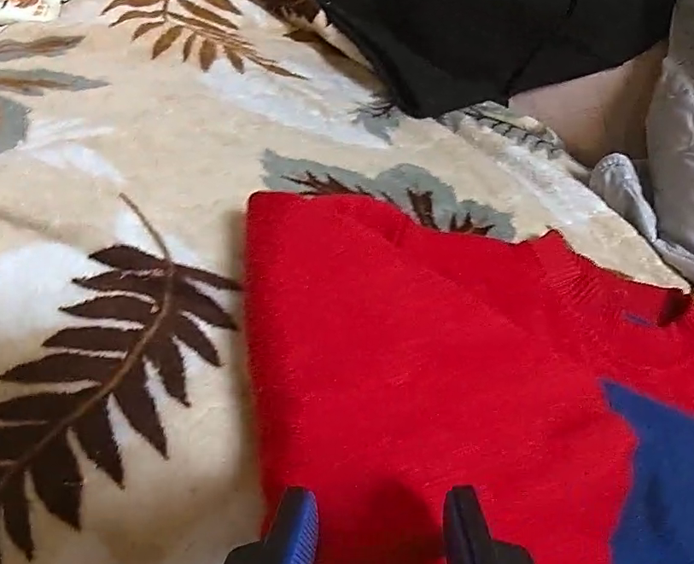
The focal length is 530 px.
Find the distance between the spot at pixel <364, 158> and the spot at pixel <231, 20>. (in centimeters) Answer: About 16.9 cm.
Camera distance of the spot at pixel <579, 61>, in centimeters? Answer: Approximately 42.1 cm.
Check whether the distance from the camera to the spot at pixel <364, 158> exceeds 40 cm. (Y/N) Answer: N
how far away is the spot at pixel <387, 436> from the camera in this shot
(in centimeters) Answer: Estimated at 15.3 cm.
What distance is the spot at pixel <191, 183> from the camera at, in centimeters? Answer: It's 23.0 cm away.
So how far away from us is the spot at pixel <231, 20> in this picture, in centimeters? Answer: The camera is 35.4 cm from the spot at pixel <231, 20>.
